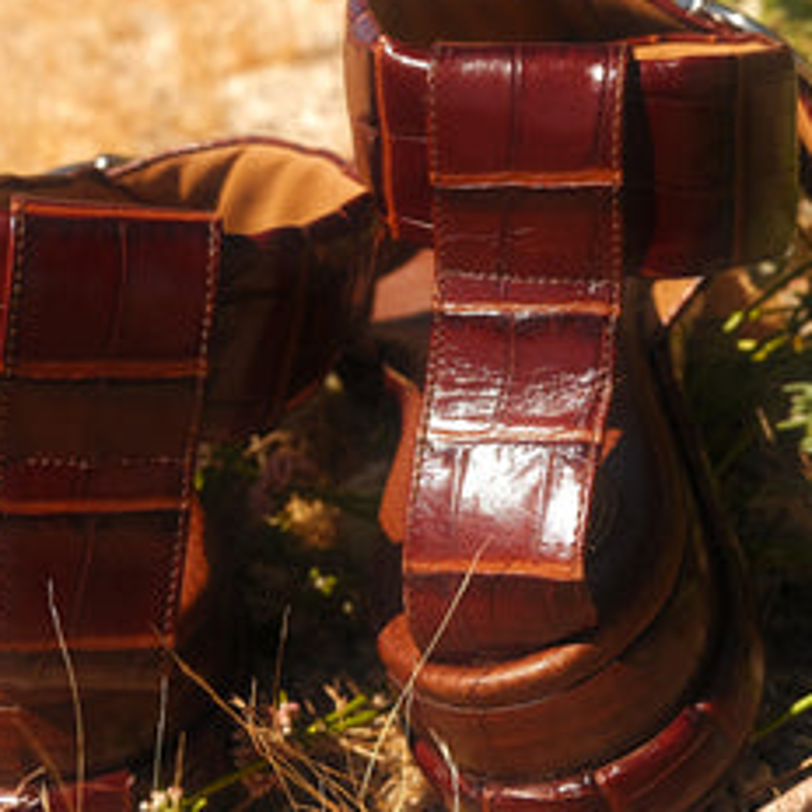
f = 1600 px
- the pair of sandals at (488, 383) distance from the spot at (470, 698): 5.7 centimetres
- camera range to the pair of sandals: 30.0 centimetres
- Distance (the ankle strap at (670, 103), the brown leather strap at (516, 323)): 5.1 centimetres
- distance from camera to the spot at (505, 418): 29.6 centimetres
